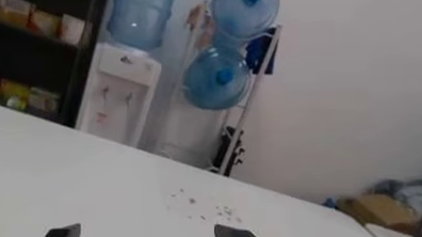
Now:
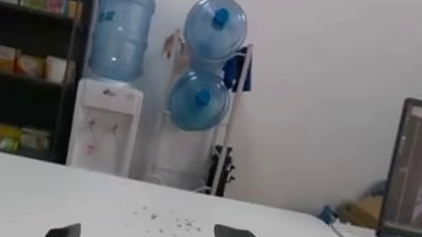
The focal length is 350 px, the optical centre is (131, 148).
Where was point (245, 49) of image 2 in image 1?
[273, 30]
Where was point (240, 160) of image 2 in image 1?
[249, 144]
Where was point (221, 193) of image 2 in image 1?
[228, 175]
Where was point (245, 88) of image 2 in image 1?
[267, 71]
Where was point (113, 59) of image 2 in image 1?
[134, 25]
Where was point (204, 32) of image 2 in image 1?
[233, 7]
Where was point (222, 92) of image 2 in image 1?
[243, 72]
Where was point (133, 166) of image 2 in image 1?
[143, 138]
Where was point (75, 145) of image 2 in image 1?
[85, 111]
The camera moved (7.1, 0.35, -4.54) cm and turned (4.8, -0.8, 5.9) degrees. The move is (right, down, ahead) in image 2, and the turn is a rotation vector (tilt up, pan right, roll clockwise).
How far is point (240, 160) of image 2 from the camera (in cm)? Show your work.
Match in image 1: (249, 144)
Lens distortion: small
Without the rotation = (249, 144) rotated by (-4.8, 0.8, -5.9) degrees = (255, 161)
Parallax in x = 255 - 240 = 15 px
Pixels from centre = 255 - 131 = 124 px
Depth = (focal length * move right - pixels from centre * move ahead) / parallax = (350 * 7.1 - 124 * (-4.54)) / 15 = (2485 - (-562.96)) / 15 = 3047.96 / 15 = 203.2 cm
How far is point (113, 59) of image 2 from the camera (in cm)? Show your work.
Match in image 1: (134, 25)
Lens distortion: small
Without the rotation = (134, 25) rotated by (-4.8, 0.8, -5.9) degrees = (128, 57)
Parallax in x = 128 - 113 = 15 px
Pixels from centre = 128 - 131 = -3 px
Depth = (focal length * move right - pixels from centre * move ahead) / parallax = (350 * 7.1 - (-3) * (-4.54)) / 15 = (2485 - 13.62) / 15 = 2471.38 / 15 = 164.8 cm
